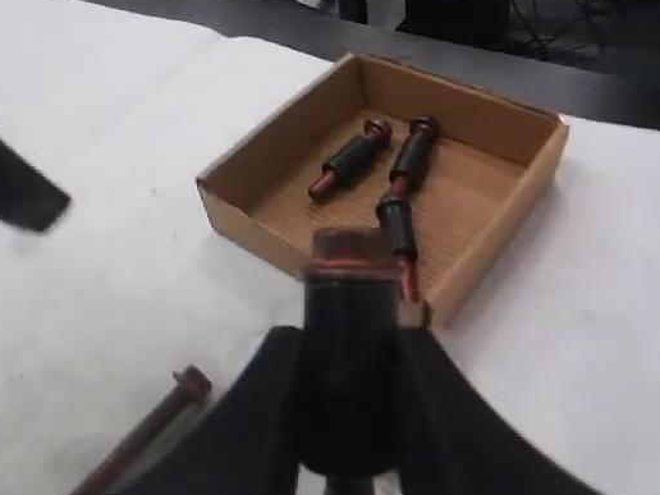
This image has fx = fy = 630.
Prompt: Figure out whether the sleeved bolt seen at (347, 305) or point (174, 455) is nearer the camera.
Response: point (174, 455)

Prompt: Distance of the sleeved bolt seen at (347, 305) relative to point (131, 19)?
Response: 554 millimeters

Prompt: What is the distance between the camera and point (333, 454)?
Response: 111 millimeters

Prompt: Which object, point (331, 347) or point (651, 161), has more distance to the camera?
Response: point (651, 161)

